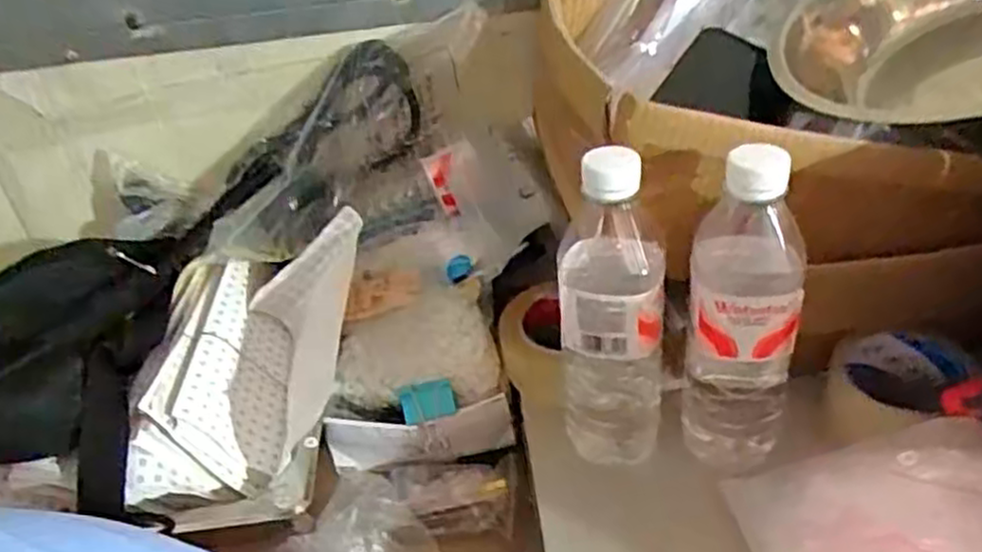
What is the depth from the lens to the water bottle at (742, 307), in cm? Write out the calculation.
Opposite edges: (755, 143), (736, 472)
True span across the view ≈ 20.6 cm
Span in pixels = sqrt((755 - 736)^2 + (472 - 143)^2) = 330 px
Focal length ≈ 750 px
Distance = focal length * true span / span in pixels = 750 * 20.6 / 330 = 46.8 cm
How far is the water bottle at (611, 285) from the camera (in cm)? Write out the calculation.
Opposite edges: (609, 145), (609, 464)
True span across the view ≈ 20.8 cm
Span in pixels = 464 - 145 = 319 px
Distance = focal length * true span / span in pixels = 750 * 20.8 / 319 = 48.9 cm
